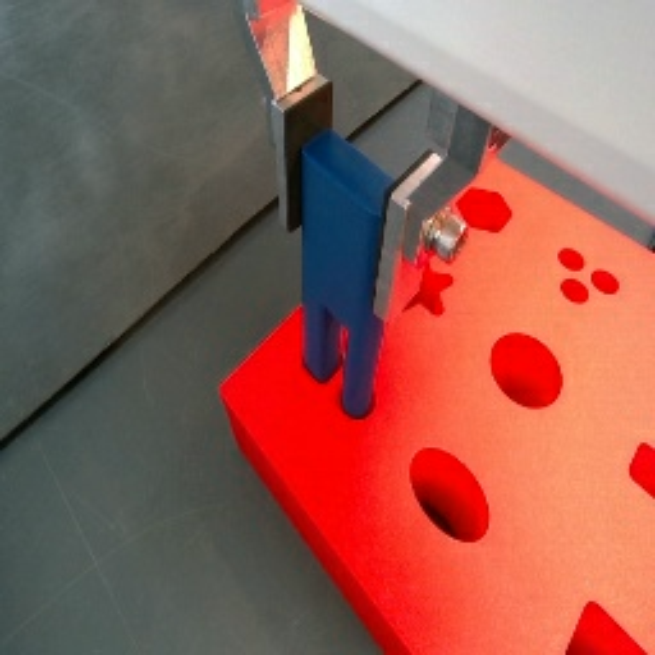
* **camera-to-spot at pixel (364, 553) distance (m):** 0.170
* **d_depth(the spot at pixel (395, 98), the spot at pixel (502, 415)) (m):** 0.230
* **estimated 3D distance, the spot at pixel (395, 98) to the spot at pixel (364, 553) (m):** 0.368
